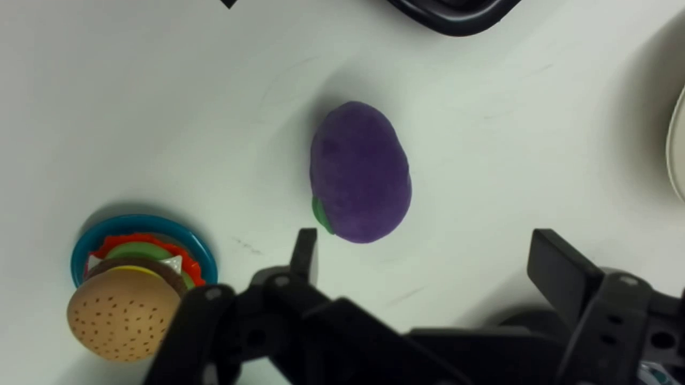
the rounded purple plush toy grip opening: 5.8 centimetres
